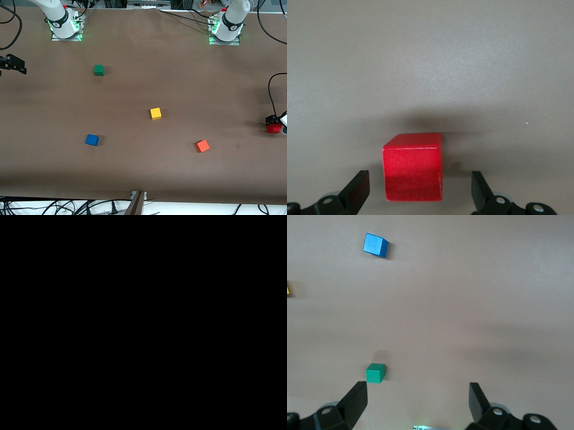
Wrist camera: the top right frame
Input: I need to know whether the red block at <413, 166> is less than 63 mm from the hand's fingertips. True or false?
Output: True.
